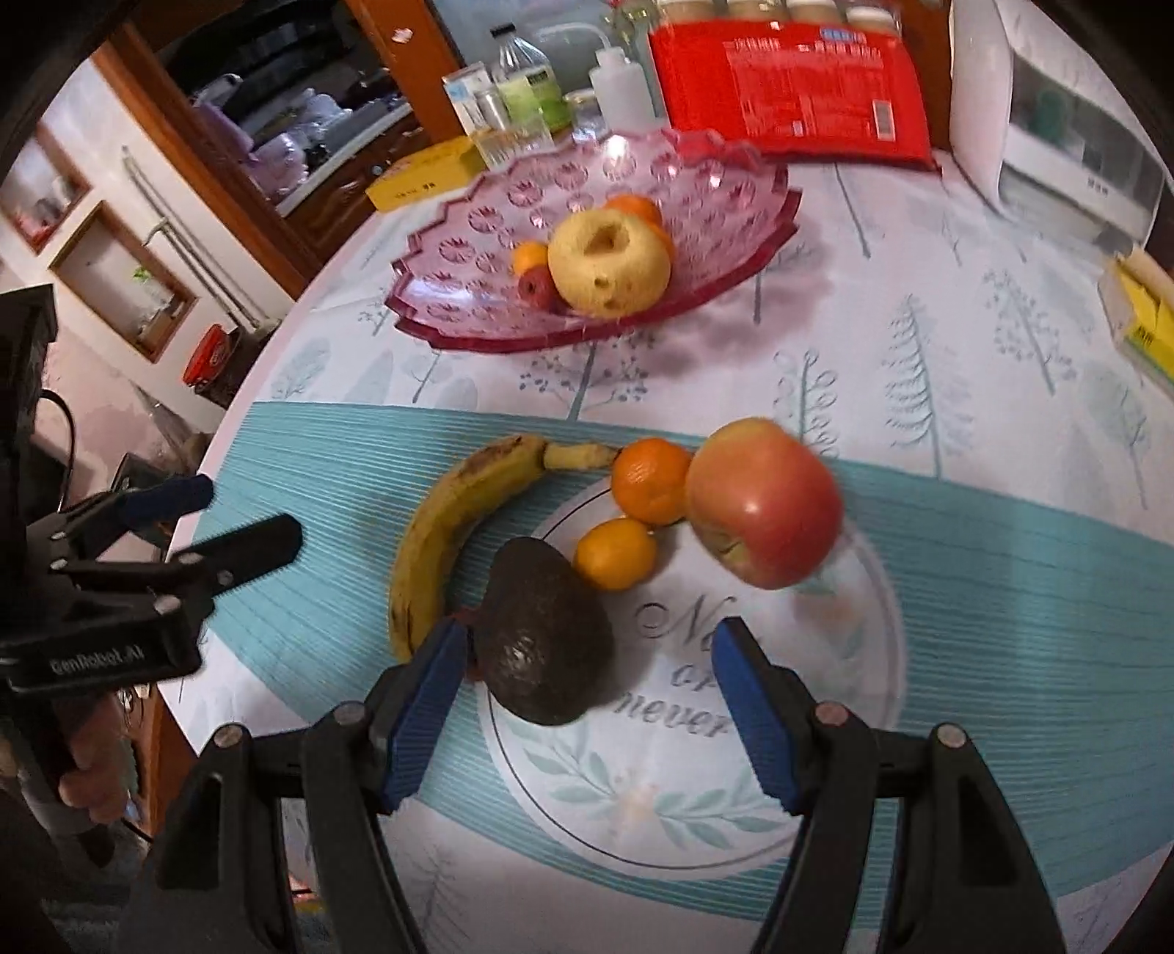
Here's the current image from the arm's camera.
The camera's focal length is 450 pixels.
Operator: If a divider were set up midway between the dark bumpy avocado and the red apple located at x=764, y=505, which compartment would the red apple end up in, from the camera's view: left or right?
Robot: right
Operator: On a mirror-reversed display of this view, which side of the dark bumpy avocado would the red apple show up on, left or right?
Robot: left
